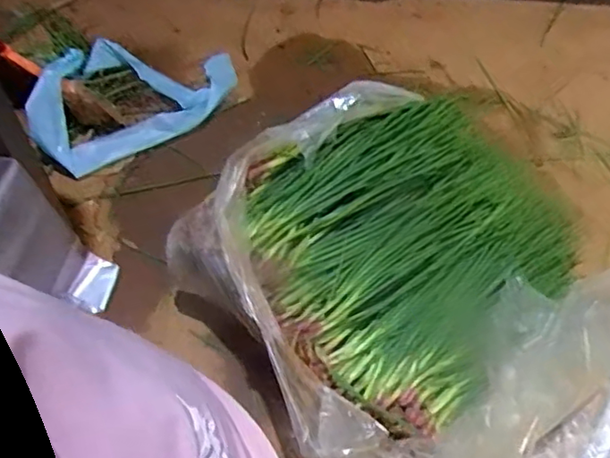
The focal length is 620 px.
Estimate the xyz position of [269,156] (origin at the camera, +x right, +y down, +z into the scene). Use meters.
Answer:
(-0.055, -0.113, 0.957)

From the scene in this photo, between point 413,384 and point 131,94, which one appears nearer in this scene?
point 413,384

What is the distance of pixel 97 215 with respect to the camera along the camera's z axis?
3.799ft

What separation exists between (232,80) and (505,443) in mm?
952

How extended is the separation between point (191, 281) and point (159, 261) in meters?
0.179

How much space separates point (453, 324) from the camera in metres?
0.929

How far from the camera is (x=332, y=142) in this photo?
97.6 centimetres

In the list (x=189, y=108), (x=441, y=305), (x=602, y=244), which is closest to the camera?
(x=441, y=305)

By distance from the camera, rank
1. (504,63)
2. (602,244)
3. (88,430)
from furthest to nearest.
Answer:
(504,63) → (602,244) → (88,430)

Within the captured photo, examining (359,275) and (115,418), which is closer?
(115,418)

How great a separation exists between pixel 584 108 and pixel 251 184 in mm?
849

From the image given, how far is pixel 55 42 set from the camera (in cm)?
152.8

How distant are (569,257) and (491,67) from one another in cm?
56.9

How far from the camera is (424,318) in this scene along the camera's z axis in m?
0.912

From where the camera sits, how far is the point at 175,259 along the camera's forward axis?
97.4 cm

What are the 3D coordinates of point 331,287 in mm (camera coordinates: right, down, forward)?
(37, 83, 873)

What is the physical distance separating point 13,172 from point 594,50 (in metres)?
1.247

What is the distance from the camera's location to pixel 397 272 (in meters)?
0.883

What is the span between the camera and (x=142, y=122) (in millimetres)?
1301

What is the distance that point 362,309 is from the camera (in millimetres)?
870

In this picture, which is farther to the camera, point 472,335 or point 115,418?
point 472,335

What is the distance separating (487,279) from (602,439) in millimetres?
279

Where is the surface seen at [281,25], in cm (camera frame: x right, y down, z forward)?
(-5.9, -50.8, 154.1)
